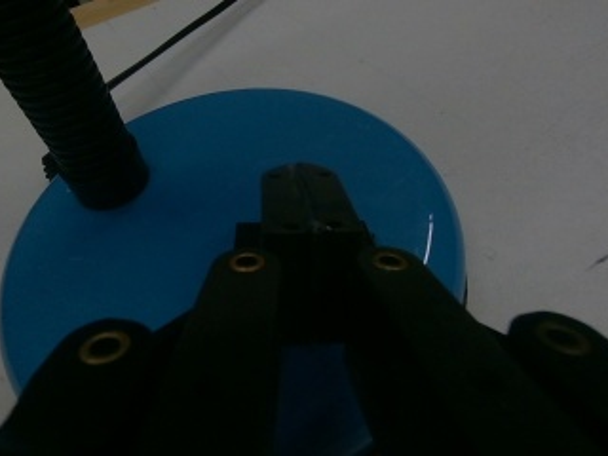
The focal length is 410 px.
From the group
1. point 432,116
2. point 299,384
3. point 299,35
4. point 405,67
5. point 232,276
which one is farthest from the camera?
point 299,35

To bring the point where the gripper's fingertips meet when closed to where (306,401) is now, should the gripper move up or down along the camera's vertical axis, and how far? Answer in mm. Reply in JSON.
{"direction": "down", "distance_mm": 42}

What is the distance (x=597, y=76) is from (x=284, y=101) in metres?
0.139

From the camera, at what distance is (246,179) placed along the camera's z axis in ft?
0.421

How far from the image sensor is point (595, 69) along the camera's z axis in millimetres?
190

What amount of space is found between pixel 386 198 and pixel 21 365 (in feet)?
0.348

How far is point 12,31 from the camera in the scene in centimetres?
8.4

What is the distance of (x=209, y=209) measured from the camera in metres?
0.122

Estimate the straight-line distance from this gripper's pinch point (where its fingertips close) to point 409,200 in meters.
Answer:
0.036

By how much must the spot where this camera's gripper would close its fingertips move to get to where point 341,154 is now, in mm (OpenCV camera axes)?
(15, -19, 24)

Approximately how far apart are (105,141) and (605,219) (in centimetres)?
15.7

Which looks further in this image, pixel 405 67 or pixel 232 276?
pixel 405 67

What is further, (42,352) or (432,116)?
(432,116)

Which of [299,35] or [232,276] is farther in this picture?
[299,35]

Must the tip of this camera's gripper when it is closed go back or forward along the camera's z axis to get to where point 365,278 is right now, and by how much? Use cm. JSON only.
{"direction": "back", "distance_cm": 3.8}

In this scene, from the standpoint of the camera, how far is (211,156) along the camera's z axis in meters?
0.136

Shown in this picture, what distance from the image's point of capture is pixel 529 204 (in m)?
0.146

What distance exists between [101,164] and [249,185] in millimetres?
43

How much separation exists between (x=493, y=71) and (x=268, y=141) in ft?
0.396

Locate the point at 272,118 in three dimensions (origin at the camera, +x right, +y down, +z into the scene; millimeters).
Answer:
(-11, -39, 146)

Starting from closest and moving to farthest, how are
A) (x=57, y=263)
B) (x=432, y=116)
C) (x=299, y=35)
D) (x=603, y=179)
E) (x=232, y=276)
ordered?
(x=232, y=276) → (x=57, y=263) → (x=603, y=179) → (x=432, y=116) → (x=299, y=35)

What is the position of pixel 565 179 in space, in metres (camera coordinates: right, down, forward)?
(0.092, -0.017, 0.152)

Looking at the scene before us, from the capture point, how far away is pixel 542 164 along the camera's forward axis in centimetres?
15.7

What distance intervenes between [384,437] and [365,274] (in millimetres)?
25

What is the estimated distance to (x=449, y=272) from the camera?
0.109m

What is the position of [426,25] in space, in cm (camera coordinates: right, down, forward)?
(6.5, -10.8, 22.5)

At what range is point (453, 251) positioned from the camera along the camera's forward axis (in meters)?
0.113
